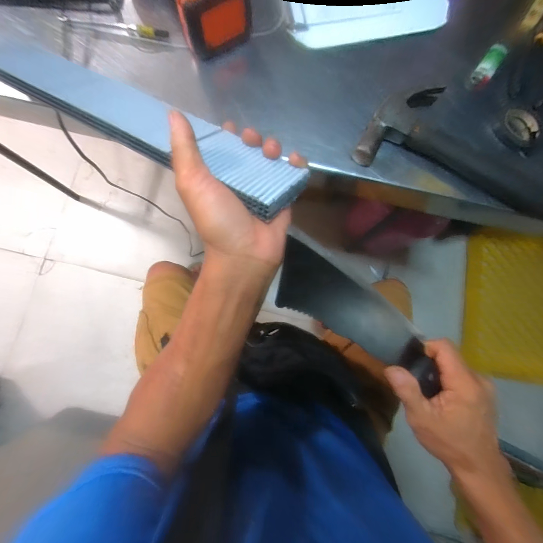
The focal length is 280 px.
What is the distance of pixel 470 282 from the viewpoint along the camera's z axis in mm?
1058

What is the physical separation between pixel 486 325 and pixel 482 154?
936mm

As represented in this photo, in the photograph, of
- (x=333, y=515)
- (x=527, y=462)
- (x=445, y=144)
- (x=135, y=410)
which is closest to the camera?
(x=333, y=515)

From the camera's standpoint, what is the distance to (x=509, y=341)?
1.013 metres

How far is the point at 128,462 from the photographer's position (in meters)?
0.240

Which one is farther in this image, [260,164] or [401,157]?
[401,157]

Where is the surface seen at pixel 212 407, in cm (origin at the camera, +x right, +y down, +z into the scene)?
(-5.7, 13.3, 27.1)

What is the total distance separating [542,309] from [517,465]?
553 mm

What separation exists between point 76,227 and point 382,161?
1.101 metres

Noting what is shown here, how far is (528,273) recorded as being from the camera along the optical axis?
1.039 m

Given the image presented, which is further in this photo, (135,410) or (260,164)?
(135,410)

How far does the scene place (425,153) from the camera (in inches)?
13.42

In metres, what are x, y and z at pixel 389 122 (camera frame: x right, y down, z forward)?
(0.139, -0.176, 0.327)

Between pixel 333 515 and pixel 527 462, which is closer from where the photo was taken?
pixel 333 515

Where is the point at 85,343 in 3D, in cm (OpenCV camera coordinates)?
(-71.8, 27.6, 107.0)

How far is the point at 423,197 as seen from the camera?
0.592m

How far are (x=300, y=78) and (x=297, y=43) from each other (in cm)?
4.8

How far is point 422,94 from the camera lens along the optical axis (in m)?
0.334

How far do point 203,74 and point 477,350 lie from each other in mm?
1217

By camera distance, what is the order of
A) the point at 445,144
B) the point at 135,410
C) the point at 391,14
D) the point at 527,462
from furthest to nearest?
the point at 527,462
the point at 391,14
the point at 445,144
the point at 135,410

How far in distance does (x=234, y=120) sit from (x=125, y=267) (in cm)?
94.0

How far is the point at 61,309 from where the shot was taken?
103.4 centimetres

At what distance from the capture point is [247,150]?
24.9 cm
